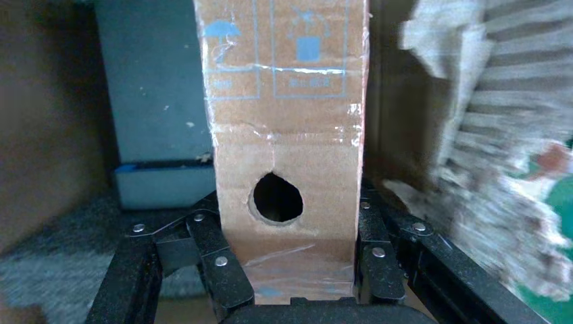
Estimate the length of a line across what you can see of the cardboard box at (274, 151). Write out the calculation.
Actual size ≈ 4.8 cm
Endpoints: (215, 151), (362, 151)
Size in pixels = 362 − 215 = 147 px
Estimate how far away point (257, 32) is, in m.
0.086
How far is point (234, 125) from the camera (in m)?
0.095
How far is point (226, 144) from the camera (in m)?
0.097
